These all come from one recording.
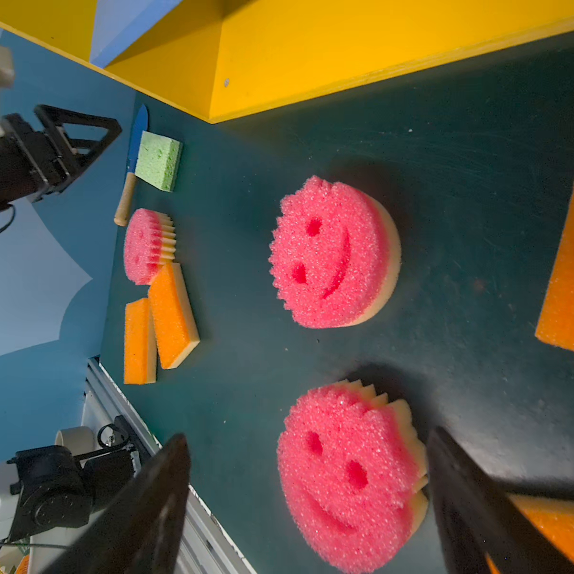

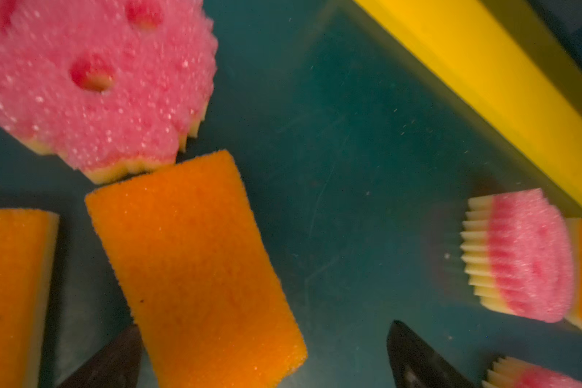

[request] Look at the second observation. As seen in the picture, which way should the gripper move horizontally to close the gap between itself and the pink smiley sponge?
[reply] right
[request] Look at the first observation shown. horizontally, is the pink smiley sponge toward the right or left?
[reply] left
